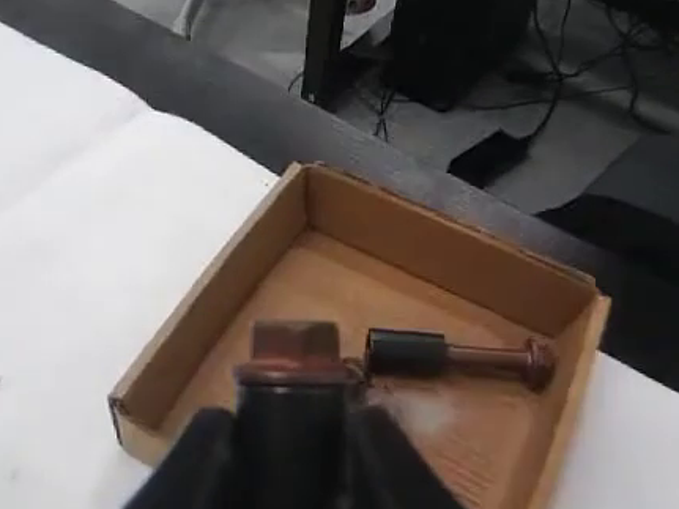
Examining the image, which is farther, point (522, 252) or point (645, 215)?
point (645, 215)

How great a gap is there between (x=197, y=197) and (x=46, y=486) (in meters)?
0.172

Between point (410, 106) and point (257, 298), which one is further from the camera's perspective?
point (410, 106)

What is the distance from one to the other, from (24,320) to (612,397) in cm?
27.2

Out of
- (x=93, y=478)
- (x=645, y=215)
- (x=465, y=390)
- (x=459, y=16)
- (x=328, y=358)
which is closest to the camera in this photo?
(x=328, y=358)

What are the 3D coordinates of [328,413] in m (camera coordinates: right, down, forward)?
(-0.002, 0.023, 0.110)

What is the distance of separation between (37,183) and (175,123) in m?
0.089

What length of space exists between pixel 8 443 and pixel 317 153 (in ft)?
0.761

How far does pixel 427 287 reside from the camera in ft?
1.284

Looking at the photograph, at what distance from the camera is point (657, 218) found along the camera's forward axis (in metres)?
0.849

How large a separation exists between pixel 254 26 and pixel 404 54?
42.9 centimetres

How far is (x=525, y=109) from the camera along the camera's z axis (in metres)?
1.689

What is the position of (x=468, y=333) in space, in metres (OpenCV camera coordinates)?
(0.062, 0.038, 0.377)

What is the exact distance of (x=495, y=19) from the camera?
1.667 m

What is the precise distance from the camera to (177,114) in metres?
0.465

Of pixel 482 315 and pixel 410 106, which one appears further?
pixel 410 106

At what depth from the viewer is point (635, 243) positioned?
32.23 inches

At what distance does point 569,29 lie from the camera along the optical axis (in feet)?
6.294

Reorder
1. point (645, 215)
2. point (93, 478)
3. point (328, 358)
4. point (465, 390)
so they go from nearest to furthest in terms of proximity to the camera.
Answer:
1. point (328, 358)
2. point (93, 478)
3. point (465, 390)
4. point (645, 215)

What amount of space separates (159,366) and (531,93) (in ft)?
5.097

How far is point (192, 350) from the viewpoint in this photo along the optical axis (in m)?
0.334

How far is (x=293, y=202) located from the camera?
386 mm

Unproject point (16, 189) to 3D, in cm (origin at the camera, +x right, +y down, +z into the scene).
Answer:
(-17.3, -3.5, 40.7)
